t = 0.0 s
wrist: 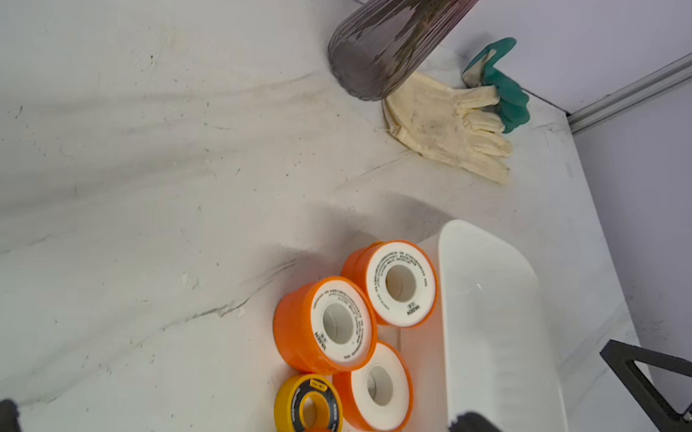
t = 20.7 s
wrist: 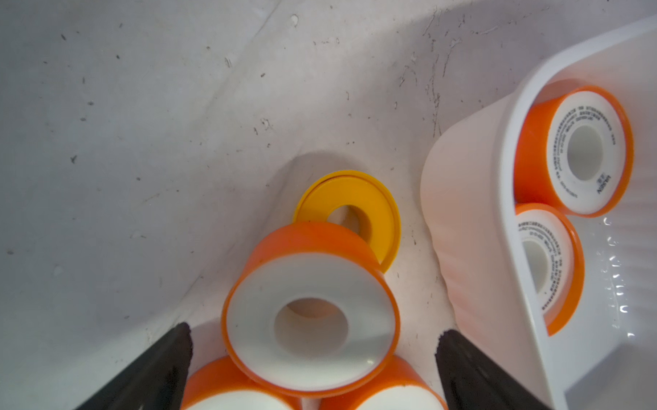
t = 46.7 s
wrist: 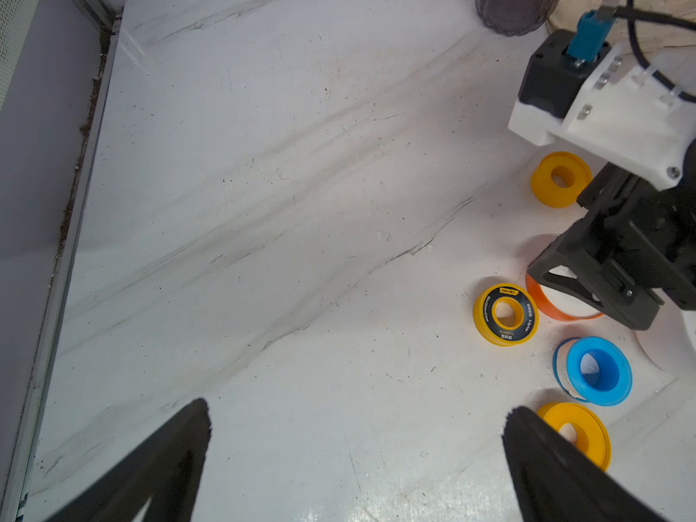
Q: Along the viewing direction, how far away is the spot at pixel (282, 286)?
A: 318 mm
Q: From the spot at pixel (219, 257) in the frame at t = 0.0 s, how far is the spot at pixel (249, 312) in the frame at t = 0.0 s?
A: 51 mm
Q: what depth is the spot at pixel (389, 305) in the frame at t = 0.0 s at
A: 386 mm
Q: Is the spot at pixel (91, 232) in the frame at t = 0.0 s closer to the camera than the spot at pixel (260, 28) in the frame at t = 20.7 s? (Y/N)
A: N
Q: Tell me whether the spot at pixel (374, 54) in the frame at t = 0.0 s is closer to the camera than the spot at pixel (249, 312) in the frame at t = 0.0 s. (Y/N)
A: N
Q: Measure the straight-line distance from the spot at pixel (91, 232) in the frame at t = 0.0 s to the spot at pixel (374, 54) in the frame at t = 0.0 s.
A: 354 mm
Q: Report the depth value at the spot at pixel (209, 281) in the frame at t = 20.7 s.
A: 123 mm
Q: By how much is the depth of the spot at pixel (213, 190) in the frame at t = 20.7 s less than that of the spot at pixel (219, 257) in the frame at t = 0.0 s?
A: 230 mm
